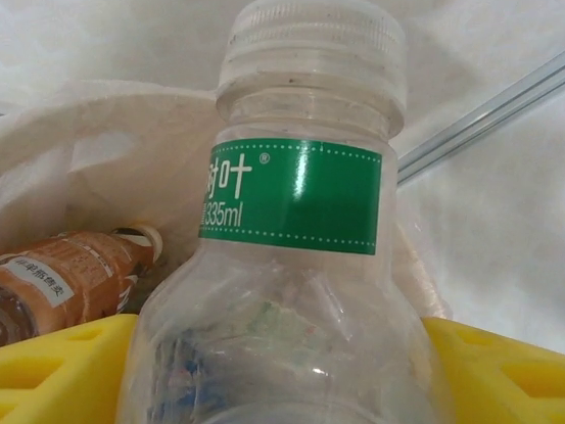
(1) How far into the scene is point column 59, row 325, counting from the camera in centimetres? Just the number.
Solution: 15.5
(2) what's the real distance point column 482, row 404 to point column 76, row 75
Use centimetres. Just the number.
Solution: 45.7
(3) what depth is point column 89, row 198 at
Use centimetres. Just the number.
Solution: 22.3
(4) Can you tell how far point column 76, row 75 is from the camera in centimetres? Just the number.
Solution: 40.8
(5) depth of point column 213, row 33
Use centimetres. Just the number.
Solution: 39.0
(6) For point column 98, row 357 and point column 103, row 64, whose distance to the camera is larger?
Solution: point column 103, row 64
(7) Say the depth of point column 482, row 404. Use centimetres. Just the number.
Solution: 6.6
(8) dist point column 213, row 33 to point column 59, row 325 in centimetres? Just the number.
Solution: 32.3
